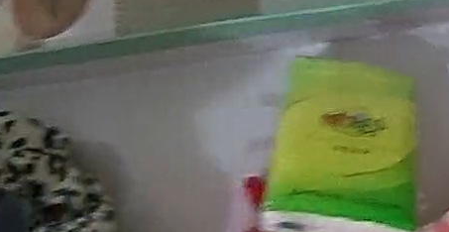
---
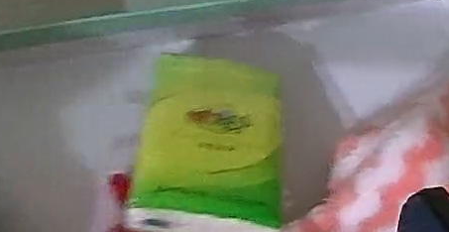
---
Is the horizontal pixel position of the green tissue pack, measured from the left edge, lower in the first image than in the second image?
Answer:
no
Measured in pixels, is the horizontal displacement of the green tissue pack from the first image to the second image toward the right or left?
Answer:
left
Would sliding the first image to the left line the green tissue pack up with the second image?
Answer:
yes
